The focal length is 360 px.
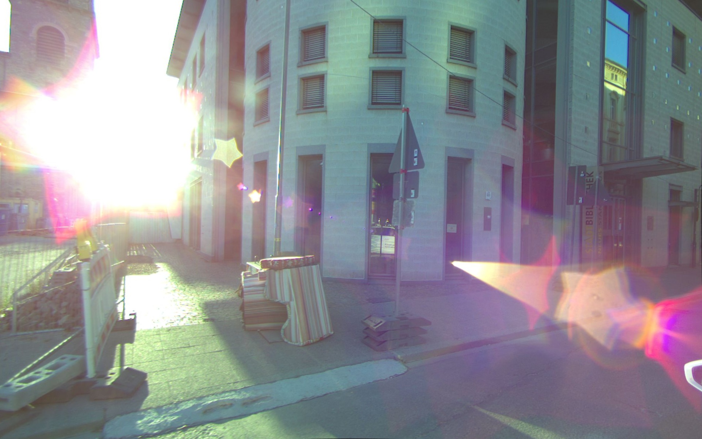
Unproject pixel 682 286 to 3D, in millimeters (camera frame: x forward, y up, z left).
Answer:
(9464, -1614, -8631)

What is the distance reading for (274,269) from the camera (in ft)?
15.2

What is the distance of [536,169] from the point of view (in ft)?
39.2

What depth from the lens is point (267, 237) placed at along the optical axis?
394 inches

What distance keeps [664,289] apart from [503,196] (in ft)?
14.3

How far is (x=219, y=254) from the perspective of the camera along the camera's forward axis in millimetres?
13871

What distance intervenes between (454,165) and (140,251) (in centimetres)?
1443

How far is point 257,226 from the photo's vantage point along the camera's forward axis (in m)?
10.8

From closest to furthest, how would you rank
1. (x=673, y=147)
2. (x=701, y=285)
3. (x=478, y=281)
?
(x=478, y=281) → (x=701, y=285) → (x=673, y=147)

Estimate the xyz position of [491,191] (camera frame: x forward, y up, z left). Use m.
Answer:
(9.68, 0.80, -3.69)

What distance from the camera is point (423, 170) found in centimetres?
884

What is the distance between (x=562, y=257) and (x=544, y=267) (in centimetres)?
149

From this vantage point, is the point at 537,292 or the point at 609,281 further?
the point at 609,281

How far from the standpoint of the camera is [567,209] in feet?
35.9

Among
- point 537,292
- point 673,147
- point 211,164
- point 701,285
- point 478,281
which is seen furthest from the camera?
point 673,147

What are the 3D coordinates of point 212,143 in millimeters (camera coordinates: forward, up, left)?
(13663, 2844, 5355)

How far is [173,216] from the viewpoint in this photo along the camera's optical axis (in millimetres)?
23456

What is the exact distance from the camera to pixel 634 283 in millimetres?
9537

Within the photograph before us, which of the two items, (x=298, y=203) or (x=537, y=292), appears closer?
(x=537, y=292)

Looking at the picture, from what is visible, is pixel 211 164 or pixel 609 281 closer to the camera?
pixel 609 281

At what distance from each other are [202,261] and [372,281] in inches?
277

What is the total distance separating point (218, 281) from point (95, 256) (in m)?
4.15

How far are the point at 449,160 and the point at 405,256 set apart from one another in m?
3.28
